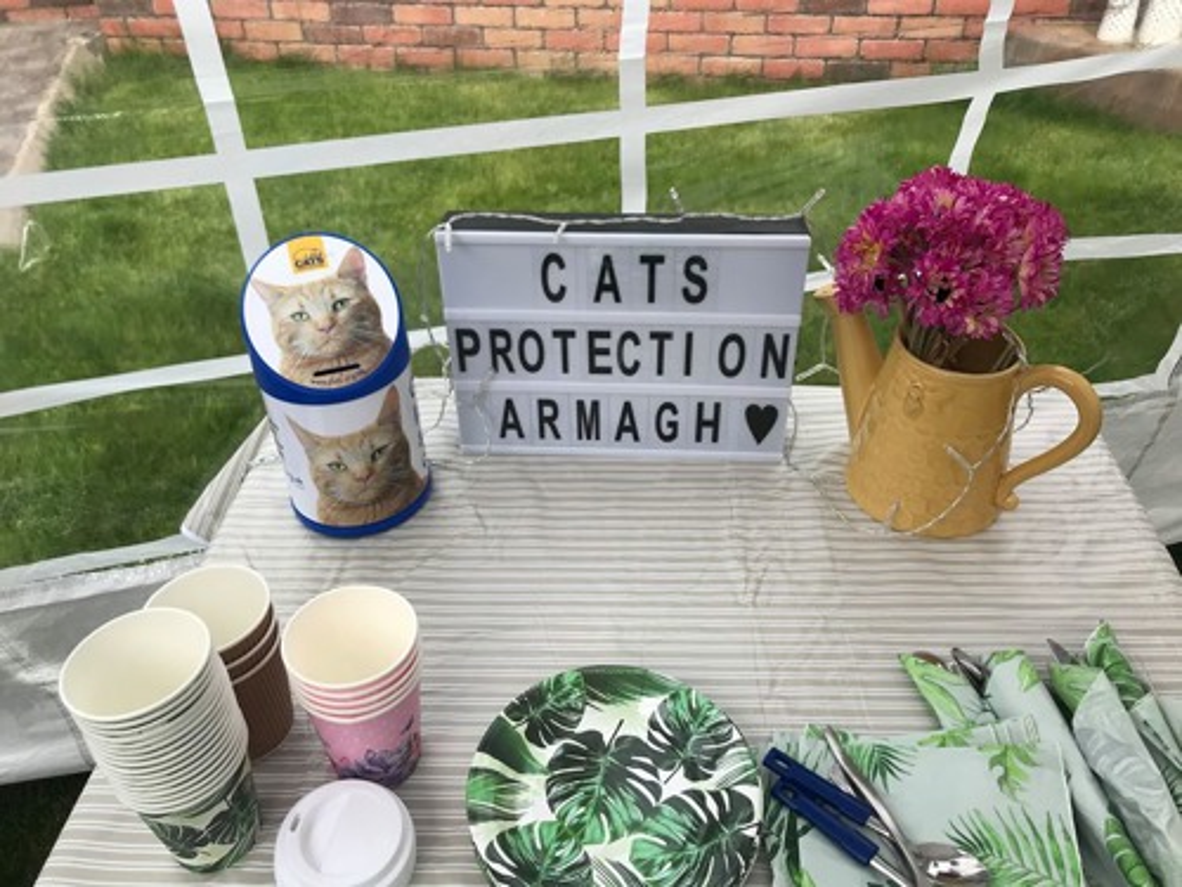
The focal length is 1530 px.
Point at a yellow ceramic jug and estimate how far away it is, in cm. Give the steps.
Pixel: (942, 434)
Edges: (847, 408), (1076, 455)
Span in pixels = √((1076 − 847)² + (455 − 408)²) = 234 px
Real span ≈ 18.2 cm
Depth = focal length × real span ÷ span in pixels = 1530 × 18.2 ÷ 234 = 119.0 cm
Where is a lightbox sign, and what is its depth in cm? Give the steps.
Pixel: (625, 332)
Edges: (450, 327), (795, 337)
Span in pixels = √((795 − 450)² + (337 − 327)²) = 345 px
Real span ≈ 28.1 cm
Depth = focal length × real span ÷ span in pixels = 1530 × 28.1 ÷ 345 = 124.6 cm
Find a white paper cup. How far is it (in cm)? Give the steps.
Pixel: (135, 668)
Edges: (65, 703), (206, 630)
Span in pixels = √((206 − 65)² + (703 − 630)²) = 159 px
Real span ≈ 9.9 cm
Depth = focal length × real span ÷ span in pixels = 1530 × 9.9 ÷ 159 = 95.3 cm
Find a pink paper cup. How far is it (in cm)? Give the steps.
Pixel: (374, 741)
Edges: (325, 748), (421, 734)
Span in pixels = √((421 − 325)² + (748 − 734)²) = 97 px
Real span ≈ 6.4 cm
Depth = focal length × real span ÷ span in pixels = 1530 × 6.4 ÷ 97 = 100.9 cm
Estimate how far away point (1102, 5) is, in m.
1.611
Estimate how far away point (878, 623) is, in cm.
115.9
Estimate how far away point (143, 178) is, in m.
1.405
